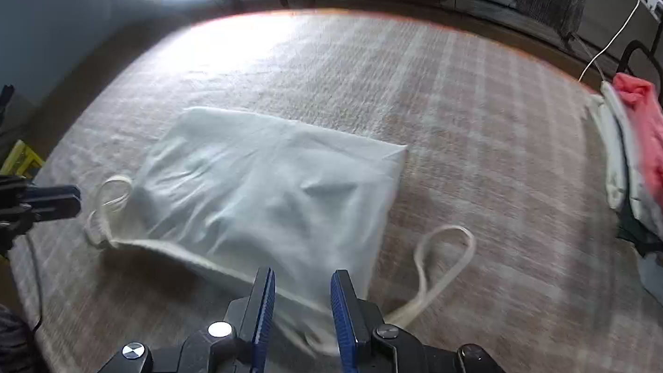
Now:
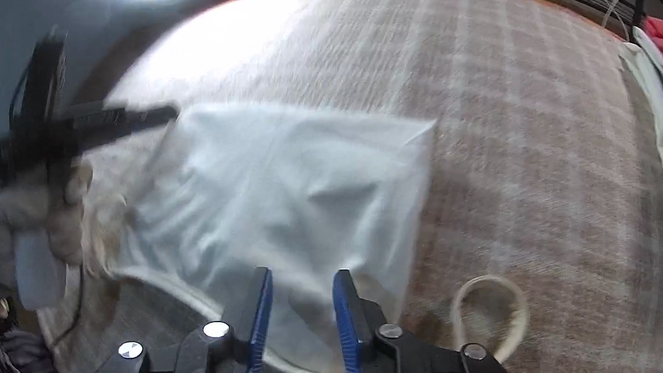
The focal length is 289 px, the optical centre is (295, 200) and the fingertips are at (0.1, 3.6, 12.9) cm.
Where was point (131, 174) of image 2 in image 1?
[134, 160]
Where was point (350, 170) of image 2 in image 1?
[338, 172]
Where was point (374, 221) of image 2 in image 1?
[354, 211]
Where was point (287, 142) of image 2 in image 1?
[287, 147]
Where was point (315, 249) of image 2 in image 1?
[304, 227]
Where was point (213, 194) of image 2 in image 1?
[220, 181]
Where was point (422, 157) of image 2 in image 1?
[394, 170]
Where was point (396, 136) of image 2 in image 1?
[375, 152]
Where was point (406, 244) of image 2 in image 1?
[373, 235]
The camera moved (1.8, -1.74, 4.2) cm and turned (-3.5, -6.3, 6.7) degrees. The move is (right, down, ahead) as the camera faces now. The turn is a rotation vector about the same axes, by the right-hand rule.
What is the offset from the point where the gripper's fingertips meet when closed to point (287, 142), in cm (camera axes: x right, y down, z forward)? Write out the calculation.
Match in image 1: (287, 147)
Lens distortion: small
Without the rotation = (287, 147) rotated by (3.5, 6.3, -6.7) degrees = (312, 128)
Parallax in x = 312 - 287 = 25 px
Pixels from centre = 312 - 295 = 17 px
Depth = (focal length * move right - pixels from centre * move ahead) / parallax = (289 * 1.8 - 17 * 4.2) / 25 = (520.2 - 71.4) / 25 = 448.8 / 25 = 18.0 cm
Right of the camera = (x - centre x) * depth / focal length = (287 - 295) * 18.0 / 289 = -0.5 cm
Down from the camera = (y - centre y) * depth / focal length = (142 - 200) * 18.0 / 289 = -3.6 cm
From the fingertips = (right, down, depth) - fingertips = (-0.5, -3.6, 18.0) - (0.1, 3.6, 12.9) = (-0.6, -7.2, 5.1) cm
Between the fingers? no
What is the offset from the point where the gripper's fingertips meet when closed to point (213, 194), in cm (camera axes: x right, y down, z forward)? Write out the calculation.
Match in image 1: (220, 181)
Lens distortion: small
Without the rotation = (220, 181) rotated by (3.5, 6.3, -6.7) degrees = (250, 171)
Parallax in x = 250 - 213 = 37 px
Pixels from centre = 250 - 295 = -45 px
Depth = (focal length * move right - pixels from centre * move ahead) / parallax = (289 * 1.8 - (-45) * 4.2) / 37 = (520.2 - (-189)) / 37 = 709.2 / 37 = 19.2 cm
Right of the camera: about -5.6 cm
Down from the camera: about -0.4 cm
From the fingertips = (right, down, depth) - fingertips = (-5.6, -0.4, 19.2) - (0.1, 3.6, 12.9) = (-5.7, -4.0, 6.3) cm
Between the fingers? no
